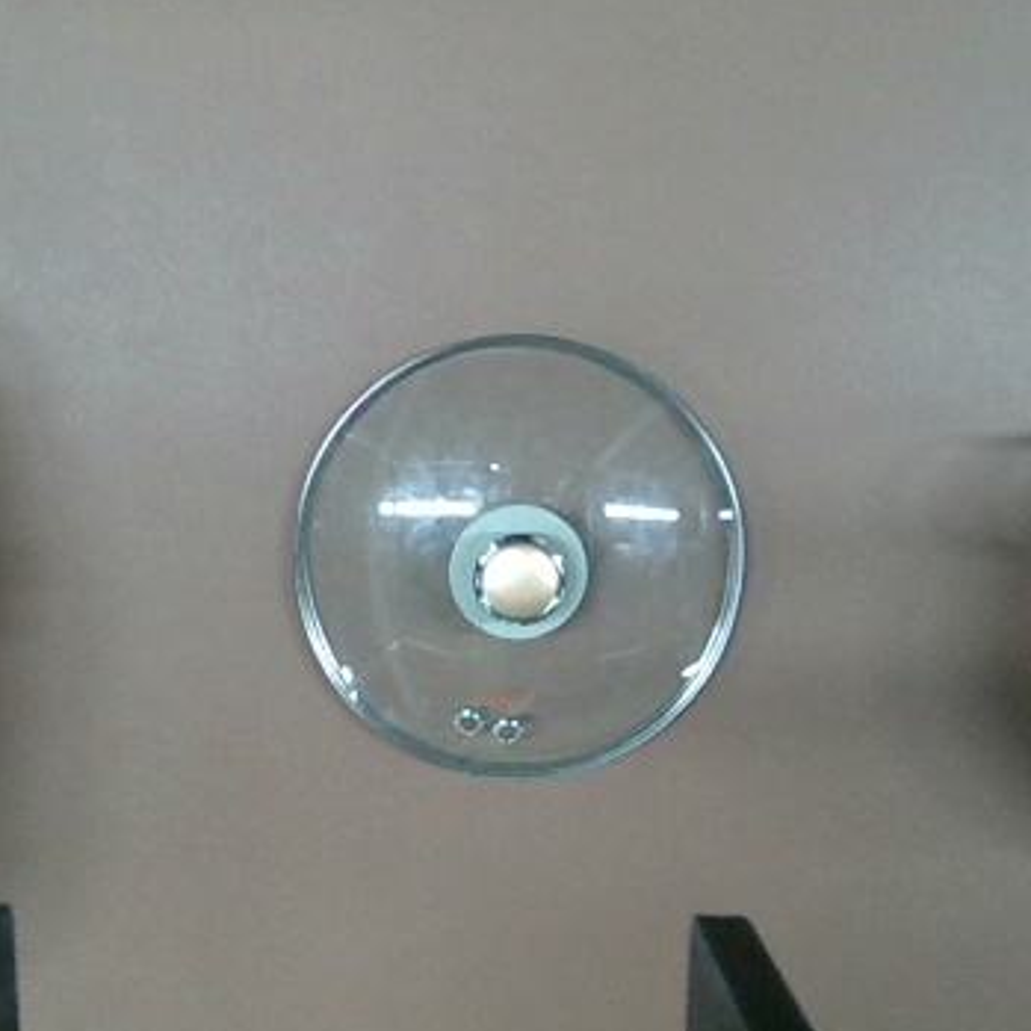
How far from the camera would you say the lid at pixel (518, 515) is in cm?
59.0 centimeters
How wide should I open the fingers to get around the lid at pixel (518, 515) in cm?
24.0 centimeters
